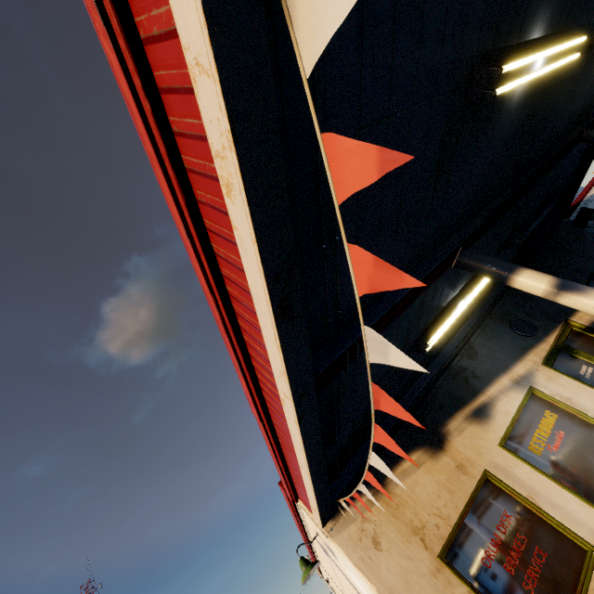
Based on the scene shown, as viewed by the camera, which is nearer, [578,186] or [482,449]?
[482,449]

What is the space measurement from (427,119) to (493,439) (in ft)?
19.5

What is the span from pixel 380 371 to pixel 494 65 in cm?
378

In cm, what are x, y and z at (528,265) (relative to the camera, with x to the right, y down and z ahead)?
(736, -99, 945)

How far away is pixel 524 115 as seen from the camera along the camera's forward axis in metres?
4.25

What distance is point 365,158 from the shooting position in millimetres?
1088

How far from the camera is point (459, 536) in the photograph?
15.5 feet

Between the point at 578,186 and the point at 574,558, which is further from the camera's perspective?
the point at 578,186

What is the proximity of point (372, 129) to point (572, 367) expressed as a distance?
25.9 ft

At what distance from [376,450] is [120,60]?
6.22 meters

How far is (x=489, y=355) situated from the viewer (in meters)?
7.12

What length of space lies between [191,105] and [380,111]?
1.42 meters

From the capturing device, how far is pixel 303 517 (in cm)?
601

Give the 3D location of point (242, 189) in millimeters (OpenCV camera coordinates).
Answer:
(-233, -460, 1273)

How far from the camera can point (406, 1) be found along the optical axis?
185 centimetres

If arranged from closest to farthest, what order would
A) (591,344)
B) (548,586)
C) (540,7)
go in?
(540,7) → (548,586) → (591,344)

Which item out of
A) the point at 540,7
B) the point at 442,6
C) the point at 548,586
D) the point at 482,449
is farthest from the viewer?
the point at 482,449

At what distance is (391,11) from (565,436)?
7409mm

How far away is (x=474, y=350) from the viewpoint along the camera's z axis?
7.29m

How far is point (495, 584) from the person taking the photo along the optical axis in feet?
14.1

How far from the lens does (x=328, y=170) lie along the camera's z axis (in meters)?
1.23

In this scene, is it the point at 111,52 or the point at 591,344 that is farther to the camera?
the point at 591,344

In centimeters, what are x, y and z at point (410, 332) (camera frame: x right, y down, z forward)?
(184, 58, 480)
